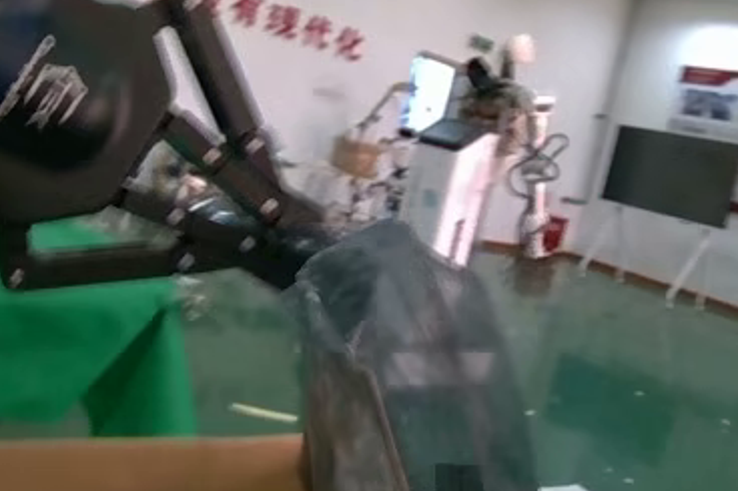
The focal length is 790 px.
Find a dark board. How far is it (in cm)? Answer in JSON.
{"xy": [664, 173], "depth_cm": 732.1}
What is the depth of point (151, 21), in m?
0.253
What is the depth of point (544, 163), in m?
3.367
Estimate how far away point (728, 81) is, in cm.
755.4
